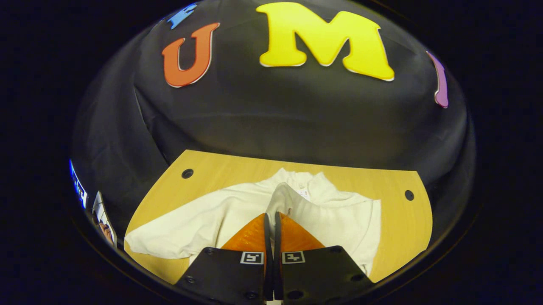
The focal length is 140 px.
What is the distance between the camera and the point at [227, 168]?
about 46.4 cm
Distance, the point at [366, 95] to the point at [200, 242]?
about 60.1 cm
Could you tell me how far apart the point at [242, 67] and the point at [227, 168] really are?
about 37.9 cm
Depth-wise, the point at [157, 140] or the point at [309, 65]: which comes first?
the point at [309, 65]
